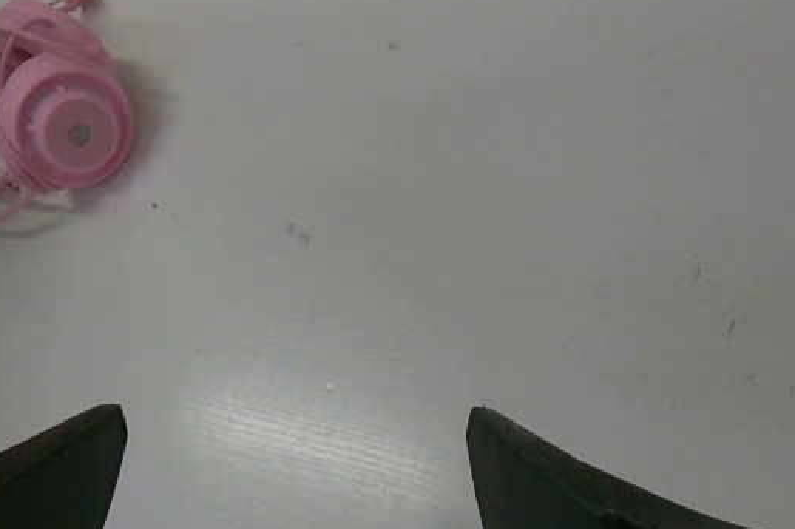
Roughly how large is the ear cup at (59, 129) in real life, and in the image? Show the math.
Physical size ≈ 9.4 cm
Endpoints: (33, 166), (102, 69)
Size in the image = sqrt((102 - 33)^2 + (166 - 69)^2) = 119 px
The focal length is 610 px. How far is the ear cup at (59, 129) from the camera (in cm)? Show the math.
Depth = focal length * physical size / size in the image = 610 * 9.4 / 119 = 48.2 cm
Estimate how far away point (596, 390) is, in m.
0.357
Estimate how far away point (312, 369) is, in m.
0.422
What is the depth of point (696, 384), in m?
0.340
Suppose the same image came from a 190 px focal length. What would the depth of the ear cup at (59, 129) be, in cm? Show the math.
Depth = focal length * physical size / size in the image = 190 * 9.4 / 119 = 15.0 cm
